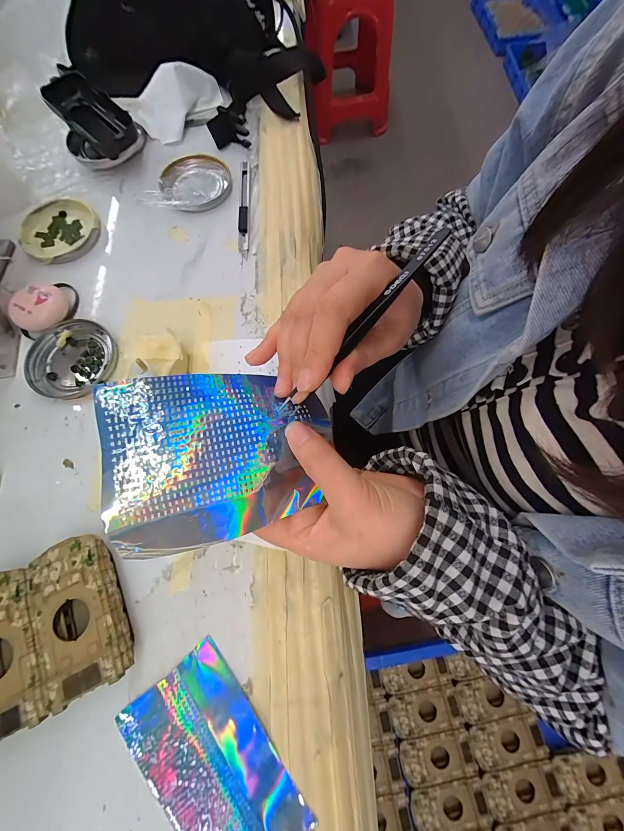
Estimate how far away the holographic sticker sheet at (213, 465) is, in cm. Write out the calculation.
Edge pixels: (99, 438), (331, 438)
True size ~ 13.3 cm
Apparent size = 331 - 99 = 232 px
Focal length ~ 300 px
Depth = focal length * true size / apparent size = 300 * 13.3 / 232 = 17.2 cm
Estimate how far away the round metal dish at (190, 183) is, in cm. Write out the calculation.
Edge pixels: (158, 183), (232, 183)
True size ~ 8.3 cm
Apparent size = 232 - 158 = 74 px
Depth = focal length * true size / apparent size = 300 * 8.3 / 74 = 33.6 cm
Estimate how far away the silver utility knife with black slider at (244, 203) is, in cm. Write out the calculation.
Edge pixels: (244, 161), (243, 256)
True size ~ 10.5 cm
Apparent size = sqrt((244 - 243)**2 + (256 - 161)**2) = 95 px
Depth = focal length * true size / apparent size = 300 * 10.5 / 95 = 33.2 cm
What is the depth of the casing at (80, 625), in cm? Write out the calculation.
Edge pixels: (59, 542), (92, 689)
True size ~ 10.7 cm
Apparent size = sqrt((92 - 59)**2 + (689 - 542)**2) = 151 px
Depth = focal length * true size / apparent size = 300 * 10.7 / 151 = 21.3 cm
